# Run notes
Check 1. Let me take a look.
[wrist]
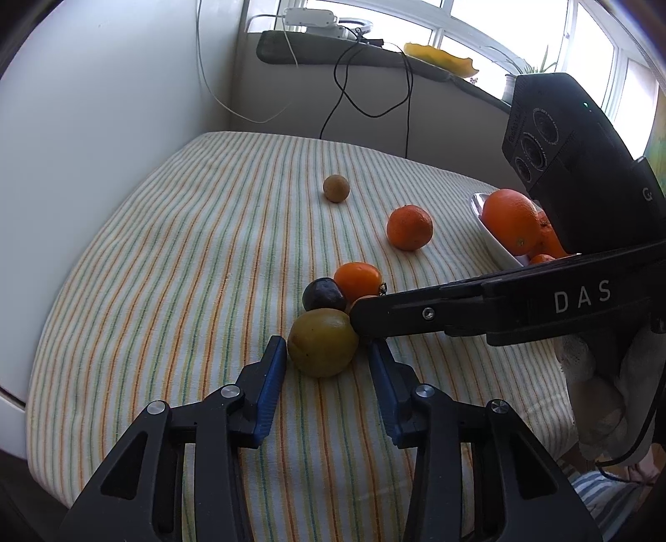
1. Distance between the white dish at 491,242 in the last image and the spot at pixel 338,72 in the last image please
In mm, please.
Approx. 446 mm
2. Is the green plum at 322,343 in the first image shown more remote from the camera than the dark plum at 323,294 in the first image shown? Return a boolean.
False
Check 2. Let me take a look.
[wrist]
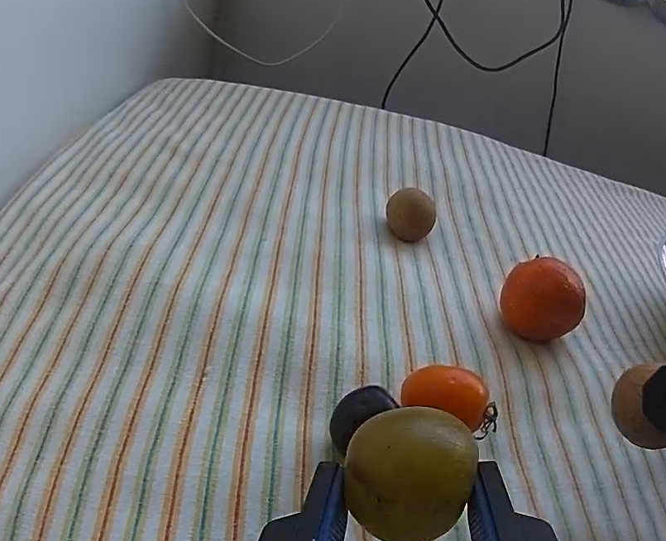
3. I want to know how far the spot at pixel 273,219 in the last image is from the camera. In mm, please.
Approx. 239 mm
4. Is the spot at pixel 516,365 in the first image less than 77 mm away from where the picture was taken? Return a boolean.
False
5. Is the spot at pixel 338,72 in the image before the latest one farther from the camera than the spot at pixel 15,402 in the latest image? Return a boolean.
True
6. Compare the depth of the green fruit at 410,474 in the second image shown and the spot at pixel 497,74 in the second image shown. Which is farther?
The spot at pixel 497,74 in the second image shown
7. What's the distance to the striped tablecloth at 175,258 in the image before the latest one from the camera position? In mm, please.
Approx. 144 mm
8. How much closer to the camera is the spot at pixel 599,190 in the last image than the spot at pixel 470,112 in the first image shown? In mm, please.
84 mm
